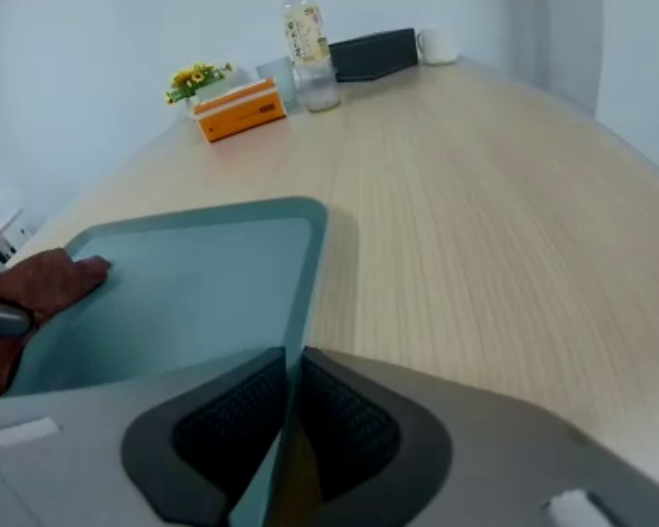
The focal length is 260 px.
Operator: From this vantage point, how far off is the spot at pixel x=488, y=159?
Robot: Around 0.200 m
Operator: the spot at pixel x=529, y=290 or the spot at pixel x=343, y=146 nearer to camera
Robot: The spot at pixel x=529, y=290
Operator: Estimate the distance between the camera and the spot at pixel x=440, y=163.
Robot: Around 0.211 m
